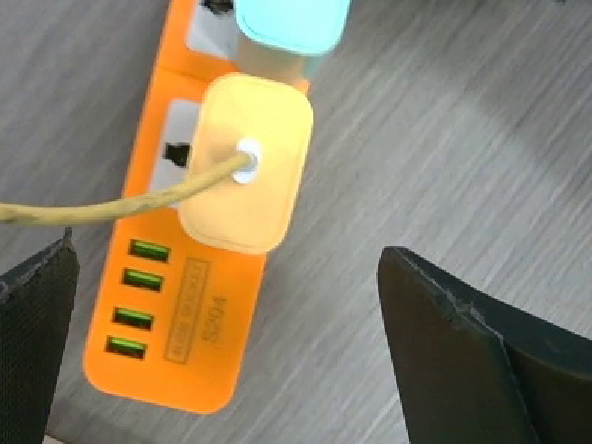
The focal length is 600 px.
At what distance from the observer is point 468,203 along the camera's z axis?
22.7 cm

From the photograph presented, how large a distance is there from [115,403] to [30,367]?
111 millimetres

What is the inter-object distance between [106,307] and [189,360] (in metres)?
0.031

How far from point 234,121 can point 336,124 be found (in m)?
0.081

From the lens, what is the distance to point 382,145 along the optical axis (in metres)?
0.222

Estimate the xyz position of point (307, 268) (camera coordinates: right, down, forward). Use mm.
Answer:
(4, 17, 221)

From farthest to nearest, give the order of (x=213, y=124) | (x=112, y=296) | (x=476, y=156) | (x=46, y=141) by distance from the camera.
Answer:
(x=476, y=156) → (x=46, y=141) → (x=112, y=296) → (x=213, y=124)

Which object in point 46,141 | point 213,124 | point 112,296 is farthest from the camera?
point 46,141

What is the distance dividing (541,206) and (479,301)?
13.7cm

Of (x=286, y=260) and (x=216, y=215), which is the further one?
(x=286, y=260)

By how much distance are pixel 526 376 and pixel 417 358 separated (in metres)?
0.044

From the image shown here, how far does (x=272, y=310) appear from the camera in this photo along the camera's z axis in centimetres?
22.0

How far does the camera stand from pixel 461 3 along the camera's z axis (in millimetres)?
223

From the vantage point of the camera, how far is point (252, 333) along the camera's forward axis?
0.220 metres

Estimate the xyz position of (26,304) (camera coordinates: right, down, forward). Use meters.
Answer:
(-0.051, 0.015, 0.108)

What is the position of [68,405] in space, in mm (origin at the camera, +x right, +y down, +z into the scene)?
(-82, 66, 213)

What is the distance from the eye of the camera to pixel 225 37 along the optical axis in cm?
18.0

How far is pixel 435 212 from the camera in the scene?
8.89 inches

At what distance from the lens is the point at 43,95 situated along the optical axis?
205mm

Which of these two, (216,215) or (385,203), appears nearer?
(216,215)

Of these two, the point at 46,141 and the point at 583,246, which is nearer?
the point at 46,141

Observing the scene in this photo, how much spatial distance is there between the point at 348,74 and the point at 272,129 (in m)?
0.084

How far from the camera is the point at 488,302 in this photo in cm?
10.8
